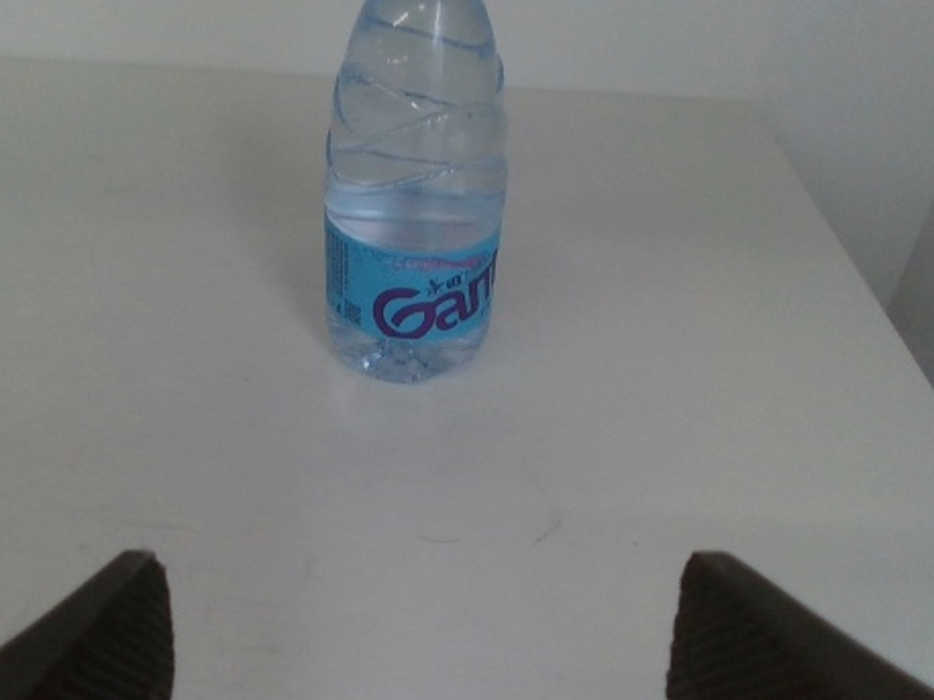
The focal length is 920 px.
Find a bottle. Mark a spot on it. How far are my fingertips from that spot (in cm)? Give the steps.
Where the fingertips would meet: at (429, 613), depth ≈ 11.9 cm
Bottle: at (417, 125), depth ≈ 29.6 cm
Ahead = object depth − fingertip depth = 29.6 − 11.9 = 17.7 cm
Right of the fingertips ≈ 0.6 cm
Down from the fingertips ≈ -10.9 cm
Total distance = √(ahead² + right² + down²) = √(17.7² + 0.6² + (-10.9)²) = 20.8 cm
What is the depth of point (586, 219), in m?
0.468
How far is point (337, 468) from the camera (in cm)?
32.1
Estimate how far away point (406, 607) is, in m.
0.276
